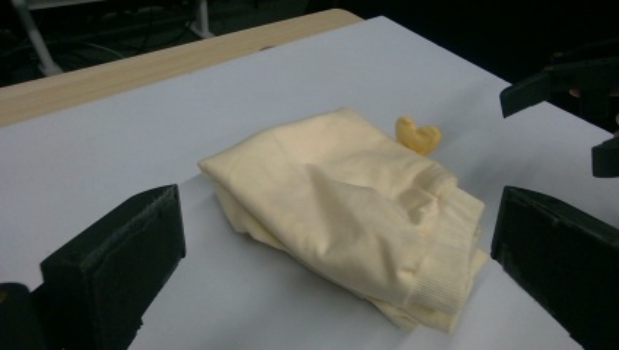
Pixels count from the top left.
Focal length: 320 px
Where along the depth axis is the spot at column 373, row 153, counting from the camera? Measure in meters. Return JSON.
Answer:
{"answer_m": 0.282}
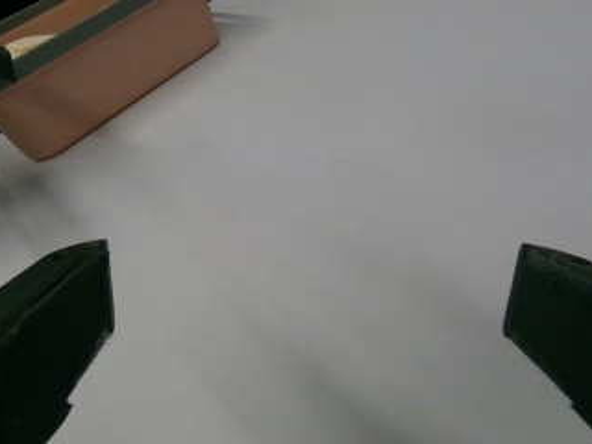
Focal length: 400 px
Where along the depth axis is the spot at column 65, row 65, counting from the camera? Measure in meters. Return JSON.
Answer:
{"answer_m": 0.344}
